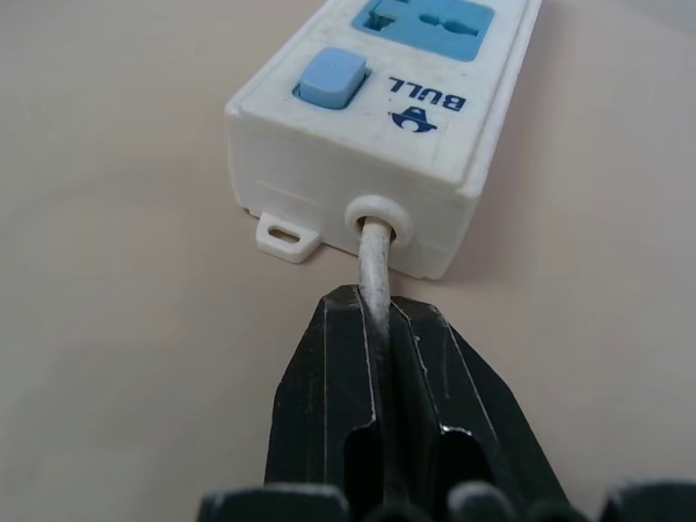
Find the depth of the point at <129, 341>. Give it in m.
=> 0.108 m
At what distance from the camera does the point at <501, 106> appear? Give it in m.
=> 0.126 m
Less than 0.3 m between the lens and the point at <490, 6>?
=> yes
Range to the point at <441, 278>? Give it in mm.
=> 131 mm
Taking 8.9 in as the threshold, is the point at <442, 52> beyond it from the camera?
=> no
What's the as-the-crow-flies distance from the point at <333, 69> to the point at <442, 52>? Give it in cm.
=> 4.1 cm
